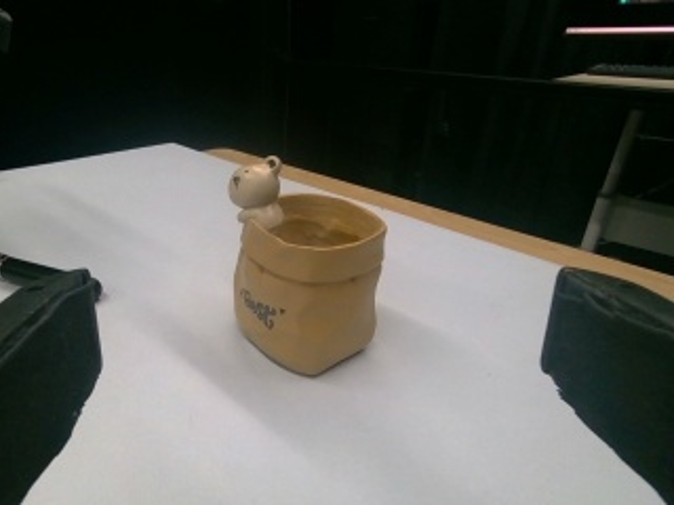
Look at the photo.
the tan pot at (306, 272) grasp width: 7.6 centimetres
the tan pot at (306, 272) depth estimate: 21.6 centimetres
